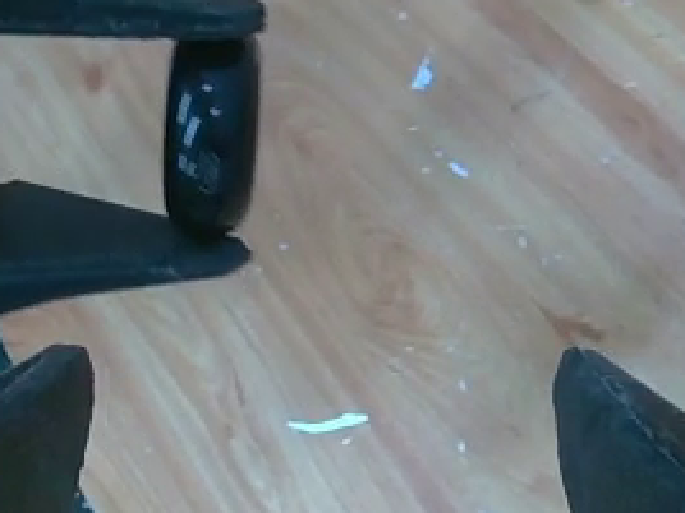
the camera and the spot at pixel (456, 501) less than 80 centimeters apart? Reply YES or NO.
YES
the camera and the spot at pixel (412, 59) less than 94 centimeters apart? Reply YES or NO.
YES
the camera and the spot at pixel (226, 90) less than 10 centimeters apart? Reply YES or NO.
NO
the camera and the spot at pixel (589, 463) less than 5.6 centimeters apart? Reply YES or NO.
NO
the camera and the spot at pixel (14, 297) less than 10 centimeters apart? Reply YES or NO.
NO
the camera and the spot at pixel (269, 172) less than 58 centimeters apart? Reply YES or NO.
YES
